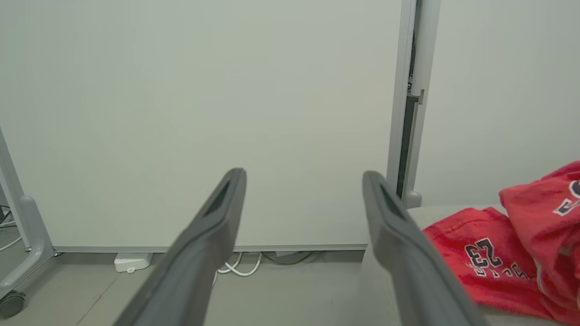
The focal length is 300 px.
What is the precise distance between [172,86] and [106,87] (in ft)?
0.505

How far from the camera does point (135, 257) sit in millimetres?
881

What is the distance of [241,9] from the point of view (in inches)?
24.29

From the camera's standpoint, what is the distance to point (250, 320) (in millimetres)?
706

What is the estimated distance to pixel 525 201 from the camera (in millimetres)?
264

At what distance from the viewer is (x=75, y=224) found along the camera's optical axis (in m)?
0.840

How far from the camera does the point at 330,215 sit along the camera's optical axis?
0.789 metres

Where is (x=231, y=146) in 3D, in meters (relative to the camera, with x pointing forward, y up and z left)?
(0.730, 0.039, 0.142)

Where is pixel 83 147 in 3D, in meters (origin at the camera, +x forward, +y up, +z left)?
(0.752, 0.037, 0.510)

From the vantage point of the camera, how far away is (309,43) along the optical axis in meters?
0.634

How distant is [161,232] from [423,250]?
0.873 metres

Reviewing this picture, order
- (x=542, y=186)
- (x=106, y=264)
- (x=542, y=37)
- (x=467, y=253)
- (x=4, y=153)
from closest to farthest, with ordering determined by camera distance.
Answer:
(x=542, y=186), (x=467, y=253), (x=542, y=37), (x=4, y=153), (x=106, y=264)

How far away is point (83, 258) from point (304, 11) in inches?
37.99

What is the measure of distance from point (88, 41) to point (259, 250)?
64.7cm

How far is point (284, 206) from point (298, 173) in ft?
0.335

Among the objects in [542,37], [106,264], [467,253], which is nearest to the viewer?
[467,253]

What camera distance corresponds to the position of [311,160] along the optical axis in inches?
28.87

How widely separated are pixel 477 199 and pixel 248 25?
27.70 inches

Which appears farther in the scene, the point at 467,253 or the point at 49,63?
the point at 49,63

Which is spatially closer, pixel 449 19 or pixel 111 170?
pixel 449 19

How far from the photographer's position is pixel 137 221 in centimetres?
82.6

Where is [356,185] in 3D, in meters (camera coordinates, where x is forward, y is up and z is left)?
(0.754, -0.059, -0.168)

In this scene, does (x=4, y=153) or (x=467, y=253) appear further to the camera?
(x=4, y=153)
